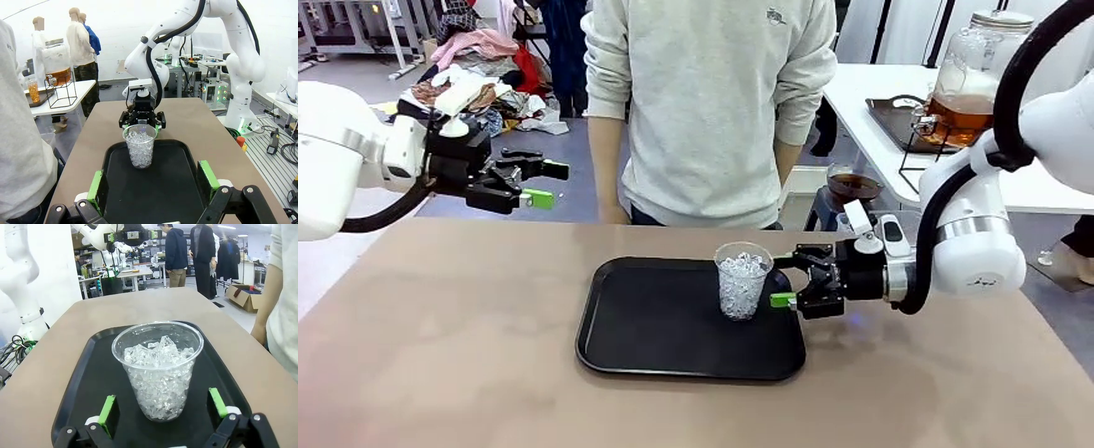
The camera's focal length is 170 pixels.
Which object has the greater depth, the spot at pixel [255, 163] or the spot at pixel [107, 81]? the spot at pixel [107, 81]
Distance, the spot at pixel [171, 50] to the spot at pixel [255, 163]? 7.6 ft
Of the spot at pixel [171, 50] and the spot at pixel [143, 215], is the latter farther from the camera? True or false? false
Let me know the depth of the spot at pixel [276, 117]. 8.6 ft
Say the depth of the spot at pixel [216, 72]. 9.1 ft
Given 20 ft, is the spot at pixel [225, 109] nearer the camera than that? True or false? true
